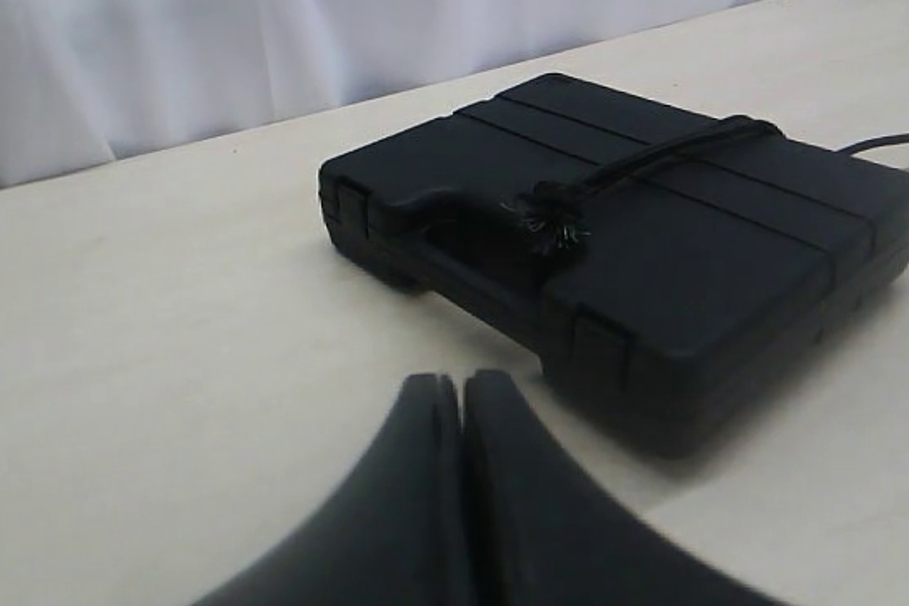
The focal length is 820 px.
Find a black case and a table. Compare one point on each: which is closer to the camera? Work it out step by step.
Black case: pixel (708, 272), depth ≈ 35.7 cm
Table: pixel (127, 357), depth ≈ 43.8 cm
Comparison: 35.7 < 43.8
Closer: black case
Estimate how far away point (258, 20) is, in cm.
63.2
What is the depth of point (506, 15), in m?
0.74
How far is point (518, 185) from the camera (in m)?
0.44
